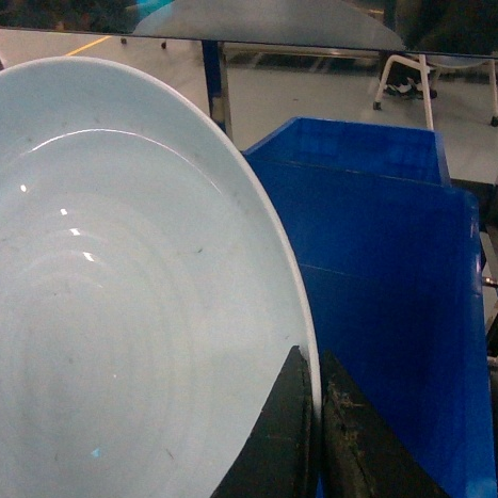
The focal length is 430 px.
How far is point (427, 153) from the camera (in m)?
0.946
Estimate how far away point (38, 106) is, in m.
0.129
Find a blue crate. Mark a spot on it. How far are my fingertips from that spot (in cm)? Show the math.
Where the fingertips would meet: pixel (308, 362), depth ≈ 10.1 cm
Blue crate: pixel (408, 154), depth ≈ 96.5 cm
Ahead = object depth - fingertip depth = 96.5 - 10.1 = 86.4 cm
Right of the fingertips ≈ 30.5 cm
Down from the fingertips ≈ -27.7 cm
Distance = √(ahead² + right² + down²) = √(86.4² + 30.5² + (-27.7)²) = 95.7 cm
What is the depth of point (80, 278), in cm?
13.3
